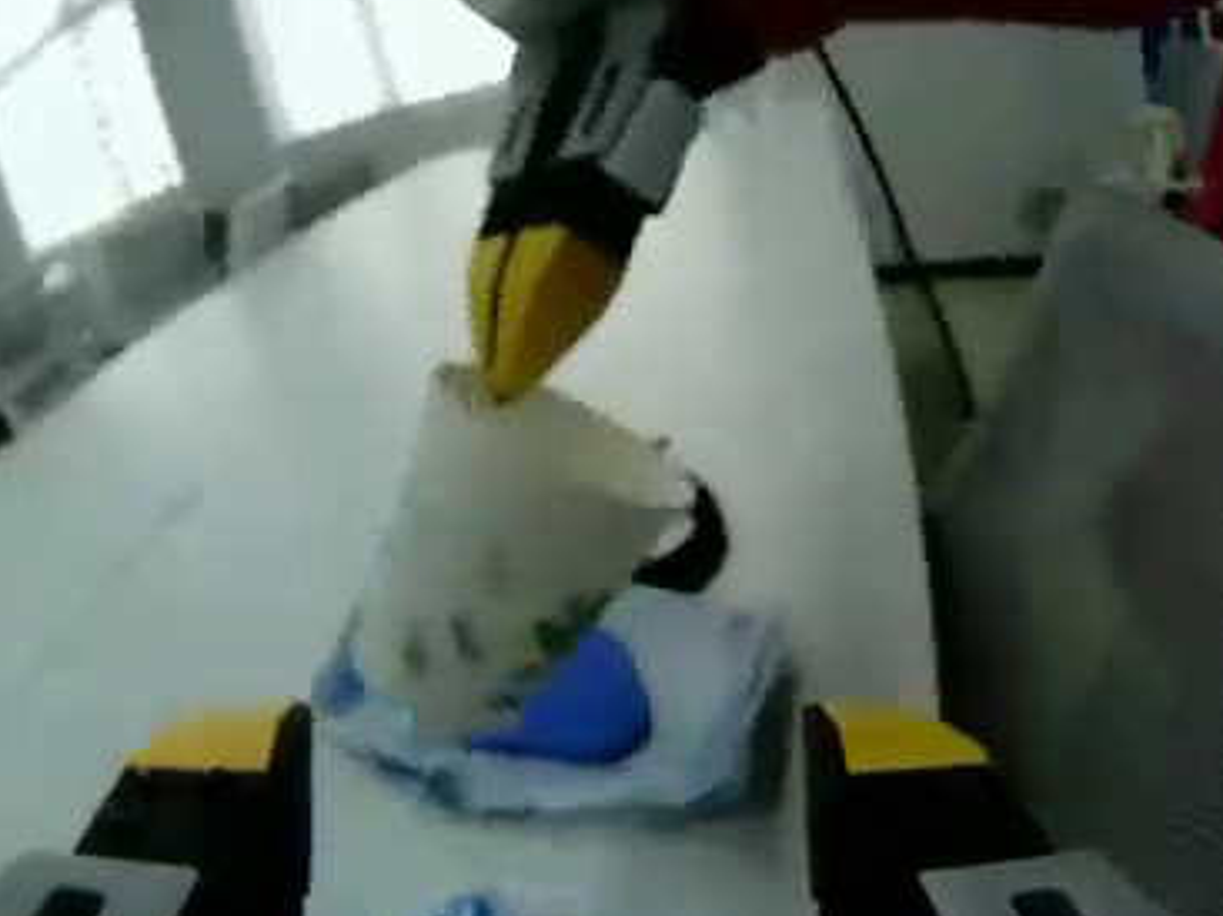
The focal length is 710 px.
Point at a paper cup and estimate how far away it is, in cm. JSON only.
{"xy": [536, 503], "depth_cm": 14.3}
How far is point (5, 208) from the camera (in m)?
3.423
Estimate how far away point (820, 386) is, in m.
0.476
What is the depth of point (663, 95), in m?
0.177
